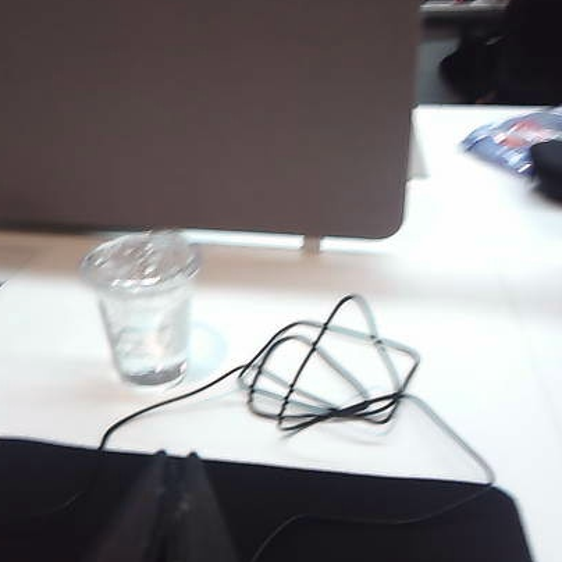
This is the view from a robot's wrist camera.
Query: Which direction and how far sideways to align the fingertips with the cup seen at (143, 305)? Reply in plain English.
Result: Taken left-right from the claw, the cup seen at (143, 305) is located 6.7 cm to the left.
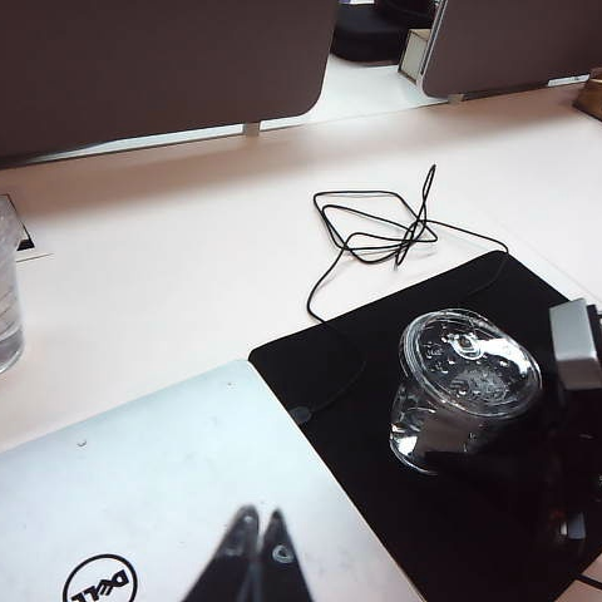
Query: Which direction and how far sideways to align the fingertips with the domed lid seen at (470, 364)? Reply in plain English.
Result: Taken left-right from the claw, the domed lid seen at (470, 364) is located 11.1 cm to the right.
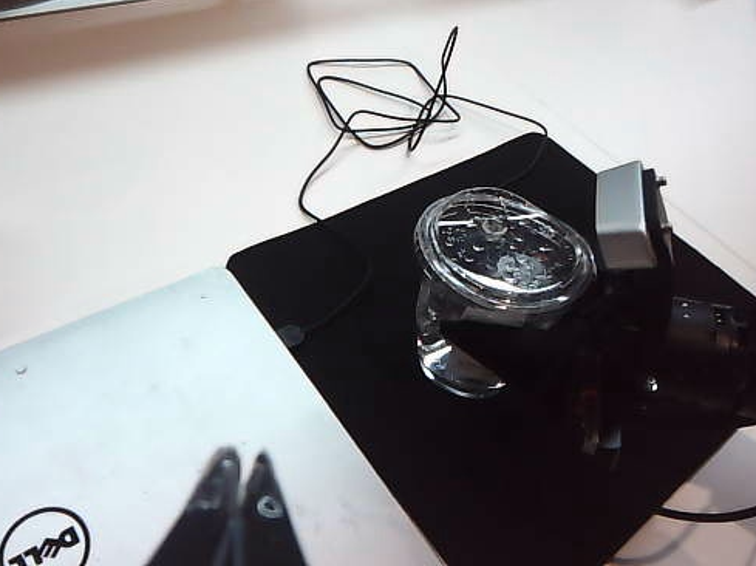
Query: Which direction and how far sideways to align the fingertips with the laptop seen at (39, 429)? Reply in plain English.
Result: Taken left-right from the claw, the laptop seen at (39, 429) is located 13.7 cm to the left.
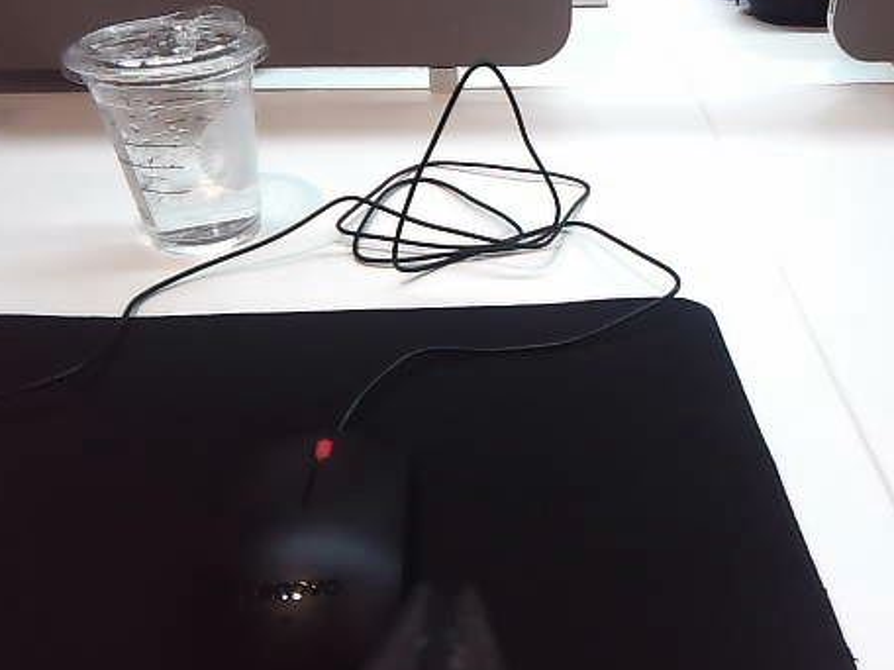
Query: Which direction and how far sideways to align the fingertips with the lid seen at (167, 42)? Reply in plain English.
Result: Taken left-right from the claw, the lid seen at (167, 42) is located 18.2 cm to the left.
